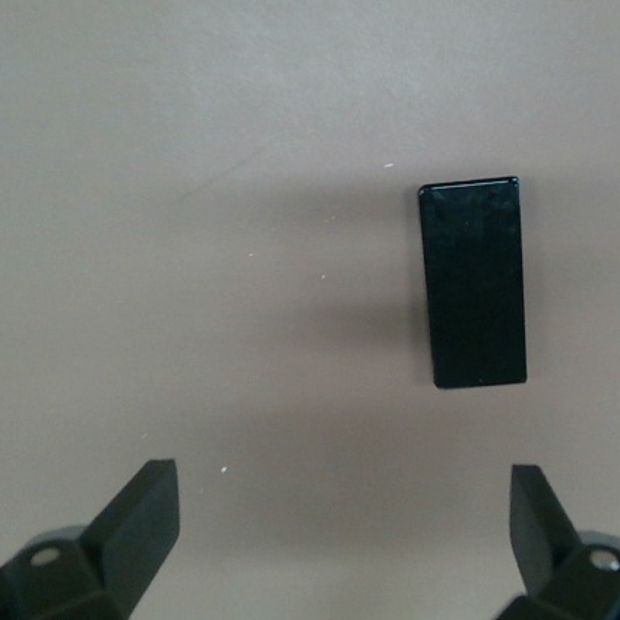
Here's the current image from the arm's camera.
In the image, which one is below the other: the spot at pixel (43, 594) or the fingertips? the spot at pixel (43, 594)
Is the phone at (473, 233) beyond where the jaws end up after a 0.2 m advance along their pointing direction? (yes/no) yes
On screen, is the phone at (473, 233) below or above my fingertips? above
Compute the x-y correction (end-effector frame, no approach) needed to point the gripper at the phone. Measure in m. right by 0.074 m, up by 0.059 m
